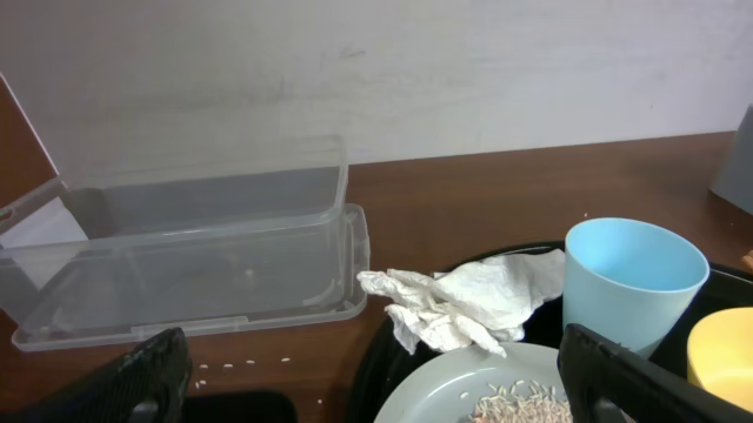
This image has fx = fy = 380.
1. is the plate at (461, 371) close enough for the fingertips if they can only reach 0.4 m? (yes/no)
Yes.
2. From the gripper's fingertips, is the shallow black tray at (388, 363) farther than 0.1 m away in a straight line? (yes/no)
Yes.
